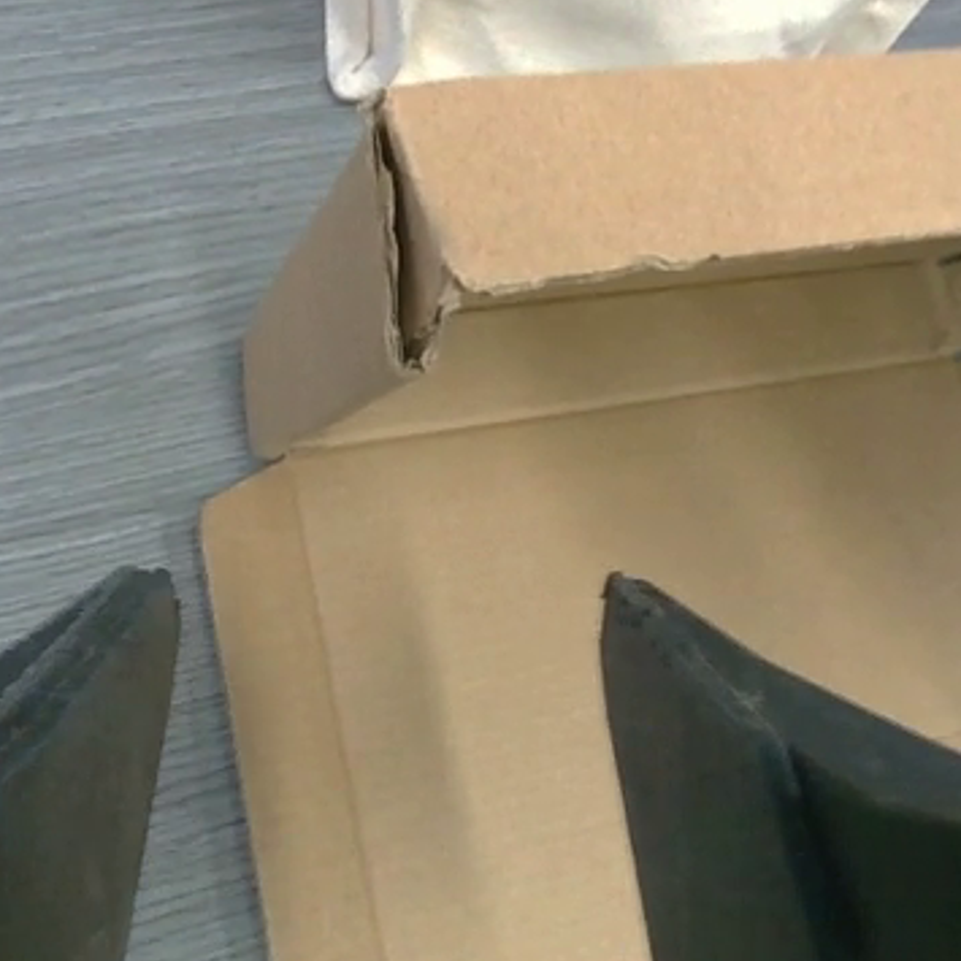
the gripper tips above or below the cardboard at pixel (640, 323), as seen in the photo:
Below
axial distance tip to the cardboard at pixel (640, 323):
0.125 m
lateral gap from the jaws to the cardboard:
Right by 0.064 m
